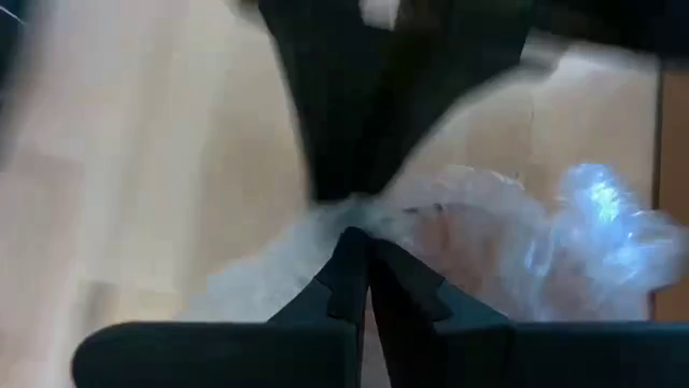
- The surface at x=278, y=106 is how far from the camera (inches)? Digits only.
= 6.8
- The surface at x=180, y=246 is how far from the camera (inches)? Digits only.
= 6.7
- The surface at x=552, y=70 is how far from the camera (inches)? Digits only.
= 7.3
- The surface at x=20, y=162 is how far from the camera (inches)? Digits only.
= 6.4
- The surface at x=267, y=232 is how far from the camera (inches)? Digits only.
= 6.9
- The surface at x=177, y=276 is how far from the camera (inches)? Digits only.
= 6.7
